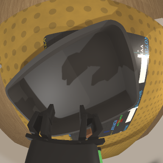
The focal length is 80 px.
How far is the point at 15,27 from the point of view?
95 millimetres

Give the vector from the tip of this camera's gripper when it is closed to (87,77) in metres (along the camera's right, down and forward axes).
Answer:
(0.035, -0.055, 0.034)

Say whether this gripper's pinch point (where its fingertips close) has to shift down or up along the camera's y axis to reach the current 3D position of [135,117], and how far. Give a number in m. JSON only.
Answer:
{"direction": "down", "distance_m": 0.101}

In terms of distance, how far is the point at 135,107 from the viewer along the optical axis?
208 mm

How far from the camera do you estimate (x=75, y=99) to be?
0.555ft

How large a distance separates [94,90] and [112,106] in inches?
2.41

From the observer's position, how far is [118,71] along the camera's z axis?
0.494 feet

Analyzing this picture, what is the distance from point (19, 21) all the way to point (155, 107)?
0.59 meters

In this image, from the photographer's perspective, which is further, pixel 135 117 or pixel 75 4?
pixel 135 117

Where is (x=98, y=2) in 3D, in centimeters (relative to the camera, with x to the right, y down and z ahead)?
(3.8, -16.2, 9.4)

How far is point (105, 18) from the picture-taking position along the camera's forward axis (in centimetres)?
11.0

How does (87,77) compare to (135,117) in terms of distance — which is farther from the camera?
(135,117)

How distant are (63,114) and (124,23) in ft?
0.87

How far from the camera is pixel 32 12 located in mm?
89

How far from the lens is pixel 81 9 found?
101 millimetres

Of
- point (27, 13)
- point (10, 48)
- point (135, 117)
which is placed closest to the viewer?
point (27, 13)

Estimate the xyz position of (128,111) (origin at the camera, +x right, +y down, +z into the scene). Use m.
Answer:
(0.160, 0.102, 0.210)

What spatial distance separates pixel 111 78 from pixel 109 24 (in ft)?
0.35

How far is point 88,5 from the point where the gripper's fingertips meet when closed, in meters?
0.20

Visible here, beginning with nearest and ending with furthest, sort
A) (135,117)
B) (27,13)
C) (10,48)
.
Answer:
(27,13) → (10,48) → (135,117)

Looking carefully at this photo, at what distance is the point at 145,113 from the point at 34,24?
18.78 inches

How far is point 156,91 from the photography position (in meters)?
0.20

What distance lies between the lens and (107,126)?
22.8 centimetres

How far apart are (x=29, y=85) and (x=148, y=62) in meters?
0.31

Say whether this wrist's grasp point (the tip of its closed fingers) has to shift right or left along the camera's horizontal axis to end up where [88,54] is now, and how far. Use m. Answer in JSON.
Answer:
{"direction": "right", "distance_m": 0.037}

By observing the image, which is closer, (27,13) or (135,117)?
(27,13)

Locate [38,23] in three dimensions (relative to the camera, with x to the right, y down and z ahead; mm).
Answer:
(-84, -116, 104)
